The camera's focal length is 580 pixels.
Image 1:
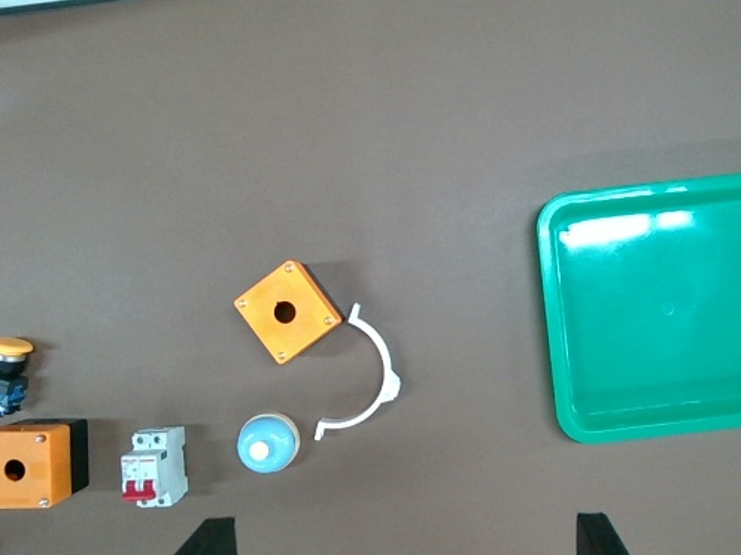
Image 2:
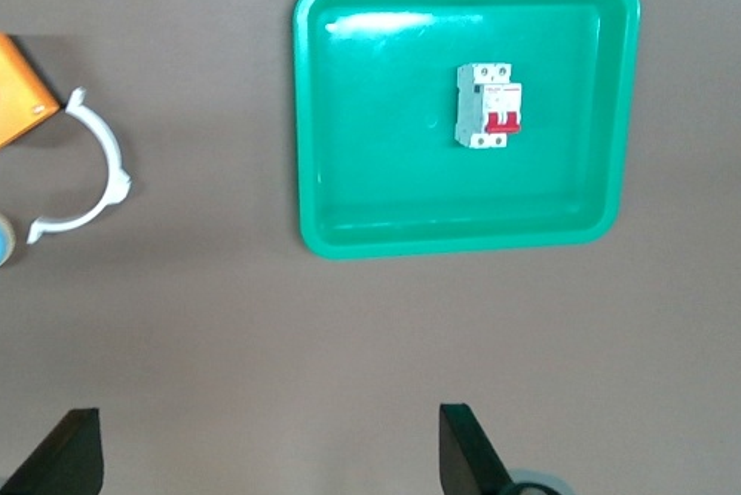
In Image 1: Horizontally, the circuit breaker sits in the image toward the left.
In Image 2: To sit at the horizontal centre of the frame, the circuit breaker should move left.
